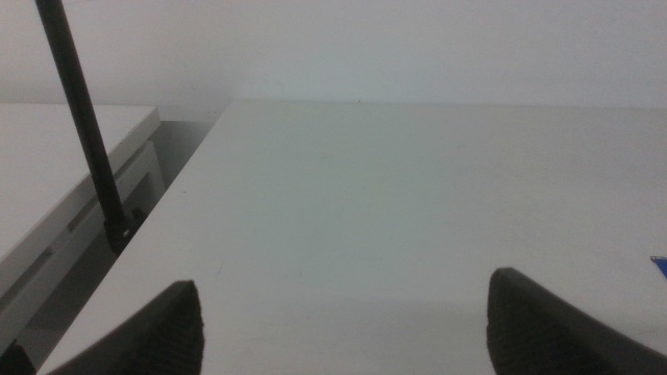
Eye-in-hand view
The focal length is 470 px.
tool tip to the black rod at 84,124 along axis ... 33 centimeters
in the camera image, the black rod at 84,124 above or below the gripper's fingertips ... Above
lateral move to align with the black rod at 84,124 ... Left 23 centimeters
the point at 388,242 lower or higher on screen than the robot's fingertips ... Higher
